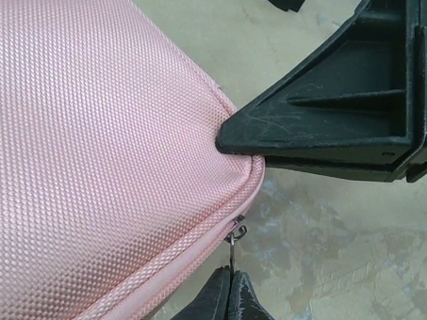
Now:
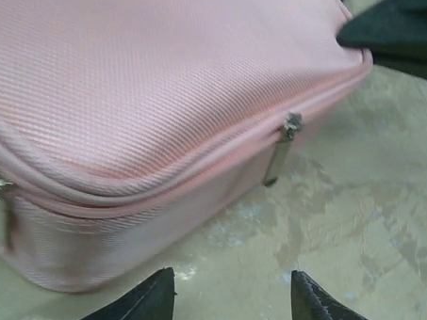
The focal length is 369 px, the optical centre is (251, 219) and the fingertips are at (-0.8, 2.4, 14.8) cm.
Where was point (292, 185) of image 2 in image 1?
[306, 230]
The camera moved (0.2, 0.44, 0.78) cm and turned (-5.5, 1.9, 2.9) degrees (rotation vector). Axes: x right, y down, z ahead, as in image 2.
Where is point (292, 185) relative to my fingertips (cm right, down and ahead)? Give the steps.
Same point in image 1: (306, 230)
Lens distortion: small
With the camera's turn undone = (306, 230) rotated by (5.5, -1.9, -2.9) degrees = (293, 192)
Parallax in y = 192 − 185 = 7 px, too small to triangulate
Estimated depth ≈ 27.2 cm
Right of the camera = (x − centre x) × depth ÷ focal length = (292 − 251) × 27.2 ÷ 369 = 3.0 cm
Down from the camera = (y − centre y) × depth ÷ focal length = (185 − 219) × 27.2 ÷ 369 = -2.5 cm
Offset = (right, down, depth) − fingertips = (3.0, -2.5, 27.2) − (-0.8, 2.4, 14.8) = (3.8, -4.9, 12.4) cm
Would closing now pinch that exact spot? no
